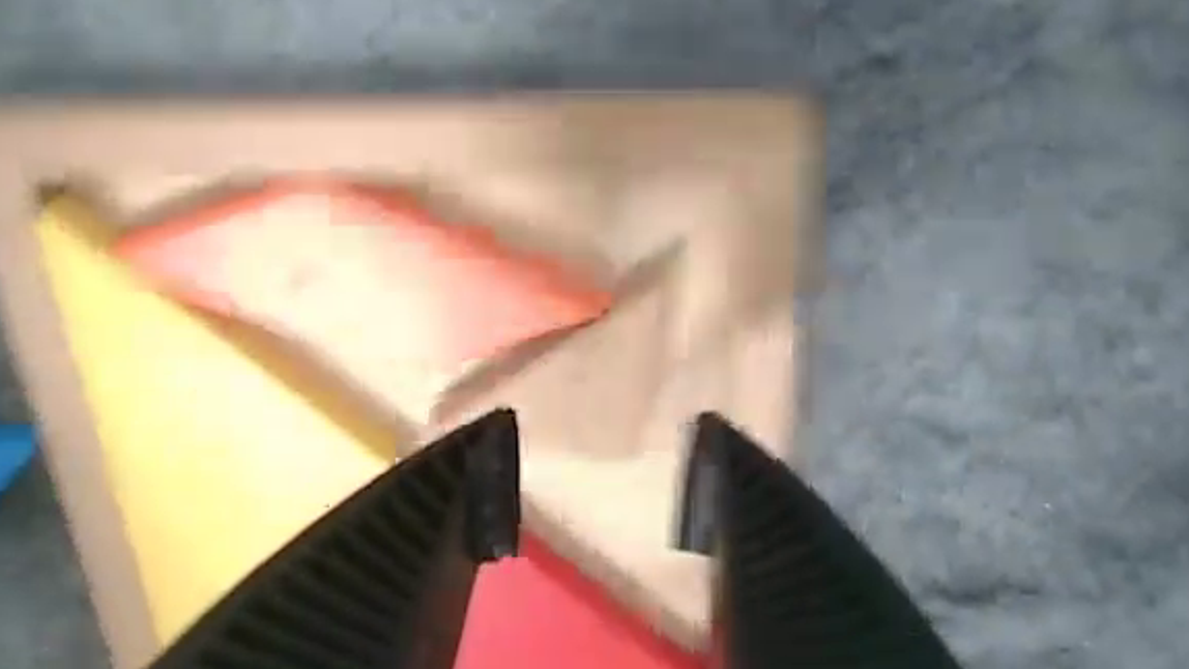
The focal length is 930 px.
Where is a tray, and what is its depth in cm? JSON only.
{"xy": [748, 230], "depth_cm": 13.7}
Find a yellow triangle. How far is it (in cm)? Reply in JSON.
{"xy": [212, 419], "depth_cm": 15.0}
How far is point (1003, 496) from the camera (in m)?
0.163
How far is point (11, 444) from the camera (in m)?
0.156
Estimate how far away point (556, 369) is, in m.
0.151
